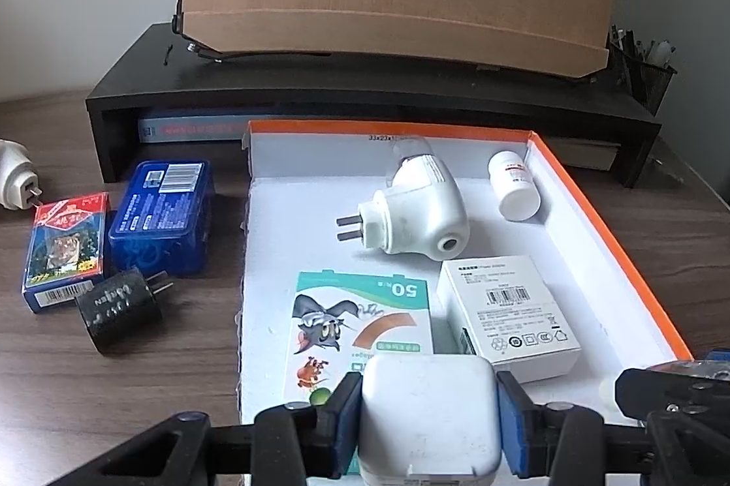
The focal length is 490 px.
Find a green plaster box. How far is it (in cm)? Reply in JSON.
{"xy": [360, 323], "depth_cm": 23.3}
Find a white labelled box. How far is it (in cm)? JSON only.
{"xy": [507, 313], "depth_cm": 26.2}
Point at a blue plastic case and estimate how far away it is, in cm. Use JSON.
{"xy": [163, 218], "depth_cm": 26.2}
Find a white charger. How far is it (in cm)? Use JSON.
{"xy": [431, 417], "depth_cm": 12.8}
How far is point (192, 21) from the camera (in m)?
0.312
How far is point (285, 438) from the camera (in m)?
0.087
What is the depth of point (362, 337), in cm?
22.7
